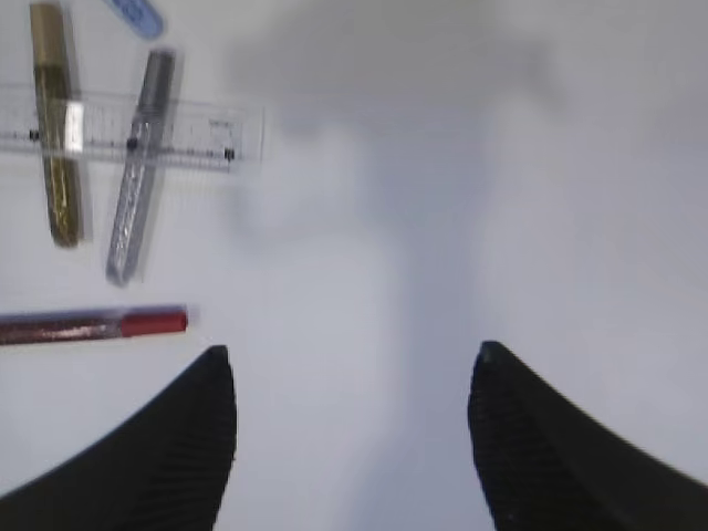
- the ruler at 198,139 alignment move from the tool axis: 3.1 inches left; 0.1 inches up.
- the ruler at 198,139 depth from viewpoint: 11.6 inches.
